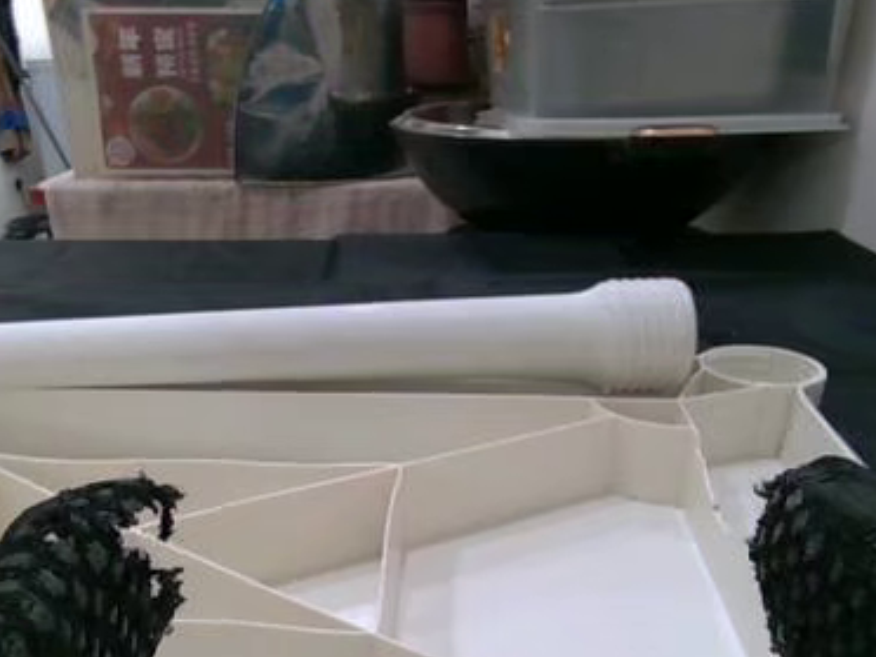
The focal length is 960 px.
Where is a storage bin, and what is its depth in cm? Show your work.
Location: (573, 43)
Edges: (485, 37), (848, 23)
Span in pixels = √((848 − 485)² + (37 − 23)²) = 363 px
Real span ≈ 28.3 cm
Distance = focal length × real span / span in pixels = 960 × 28.3 / 363 = 74.8 cm
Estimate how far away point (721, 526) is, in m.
0.32
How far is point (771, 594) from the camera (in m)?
0.10
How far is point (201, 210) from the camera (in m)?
1.08
